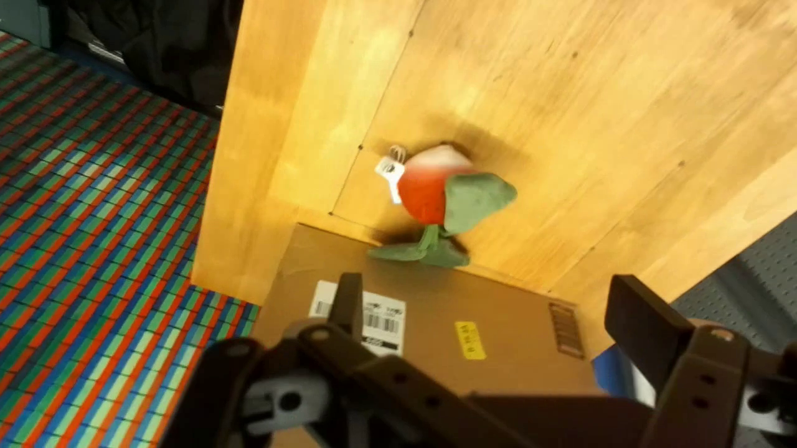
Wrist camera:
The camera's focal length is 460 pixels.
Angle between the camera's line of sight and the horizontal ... 48 deg
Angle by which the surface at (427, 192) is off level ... 30 deg
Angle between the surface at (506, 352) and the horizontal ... 90 deg
